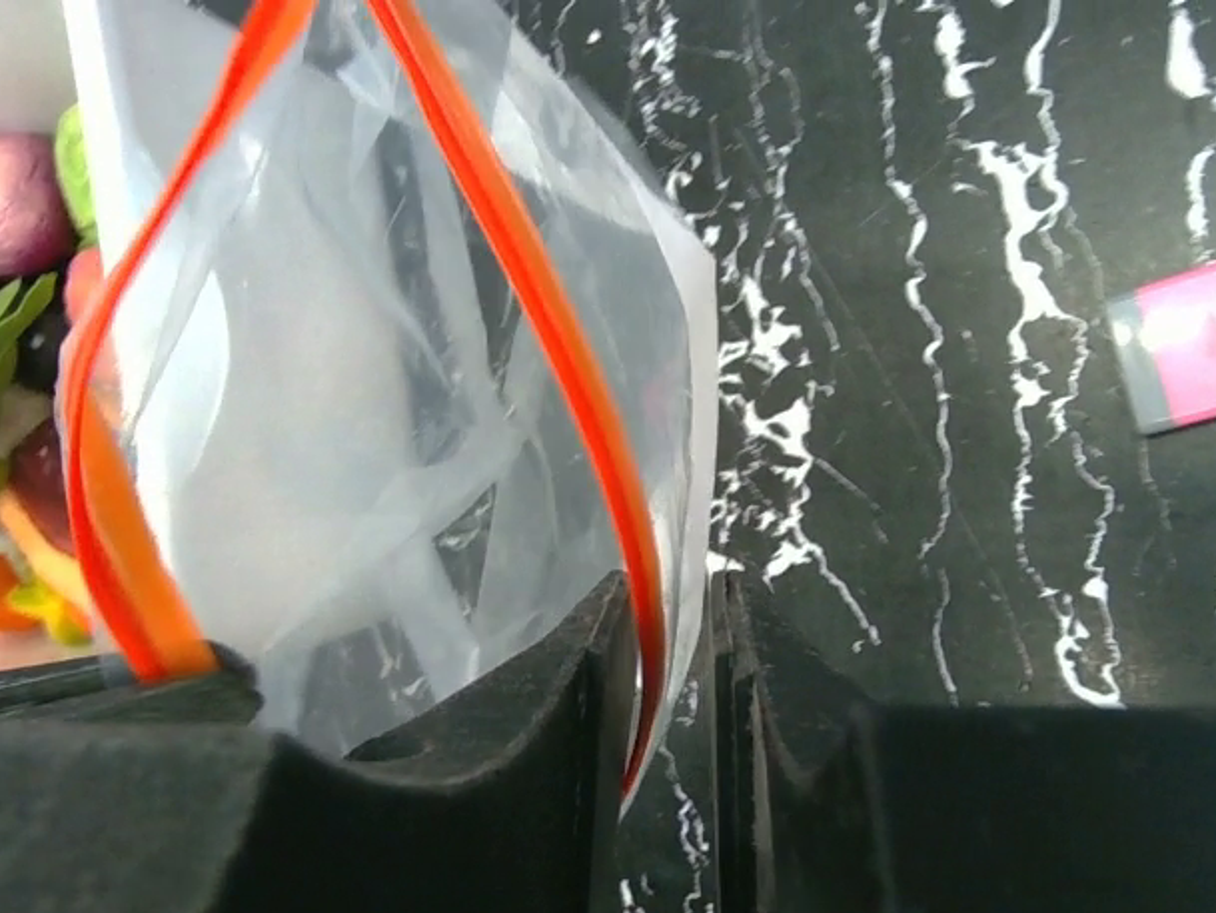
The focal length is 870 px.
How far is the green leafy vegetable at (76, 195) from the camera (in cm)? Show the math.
True size ≈ 5.5 cm
Endpoints: (63, 112), (84, 244)
Size in the image = sqrt((84 - 63)^2 + (244 - 112)^2) = 134 px
Distance = focal length * true size / size in the image = 870 * 5.5 / 134 = 35.7 cm
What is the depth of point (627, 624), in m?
0.13
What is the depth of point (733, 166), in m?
0.34
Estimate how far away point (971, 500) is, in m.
0.30
